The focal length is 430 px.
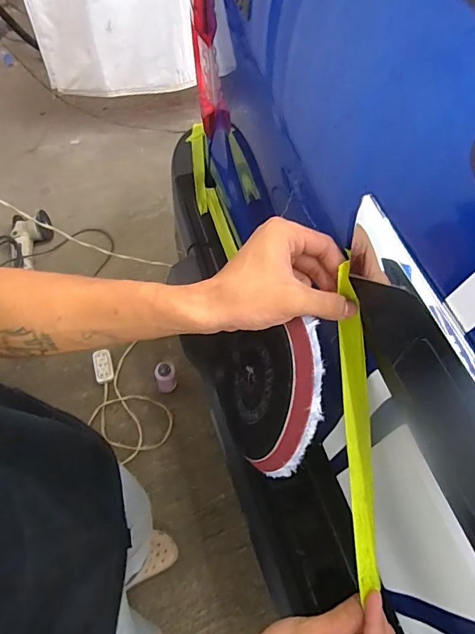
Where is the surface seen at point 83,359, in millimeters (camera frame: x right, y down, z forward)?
(-538, 150, 1496)

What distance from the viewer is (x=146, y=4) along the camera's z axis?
64.65 inches

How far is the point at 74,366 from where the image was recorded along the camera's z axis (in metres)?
1.48

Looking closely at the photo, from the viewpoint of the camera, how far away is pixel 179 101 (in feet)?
7.15

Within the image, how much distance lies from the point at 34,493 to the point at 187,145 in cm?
78.2

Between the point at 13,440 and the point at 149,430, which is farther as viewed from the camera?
the point at 149,430

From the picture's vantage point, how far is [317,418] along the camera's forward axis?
0.984 ft

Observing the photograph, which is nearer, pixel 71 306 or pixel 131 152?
pixel 71 306

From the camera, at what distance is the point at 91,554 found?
452 millimetres

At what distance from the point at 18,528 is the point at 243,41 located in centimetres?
169.1

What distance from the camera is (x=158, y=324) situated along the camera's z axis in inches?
13.52

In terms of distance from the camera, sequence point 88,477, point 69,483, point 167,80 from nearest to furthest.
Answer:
1. point 69,483
2. point 88,477
3. point 167,80

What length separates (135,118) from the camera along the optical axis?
2.14m

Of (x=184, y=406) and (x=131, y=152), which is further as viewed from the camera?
(x=131, y=152)

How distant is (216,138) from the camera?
2.655 ft

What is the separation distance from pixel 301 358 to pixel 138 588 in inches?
46.66

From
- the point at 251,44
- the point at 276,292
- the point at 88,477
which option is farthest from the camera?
the point at 251,44

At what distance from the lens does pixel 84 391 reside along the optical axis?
146.3 centimetres

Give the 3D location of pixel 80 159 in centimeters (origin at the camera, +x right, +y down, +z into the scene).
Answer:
(-74.0, -74.0, 200.9)

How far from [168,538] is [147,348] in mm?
619

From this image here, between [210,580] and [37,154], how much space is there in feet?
6.36

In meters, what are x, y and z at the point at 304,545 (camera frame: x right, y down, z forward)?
(0.120, 0.408, 0.763)

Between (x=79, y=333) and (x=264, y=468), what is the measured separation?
187mm
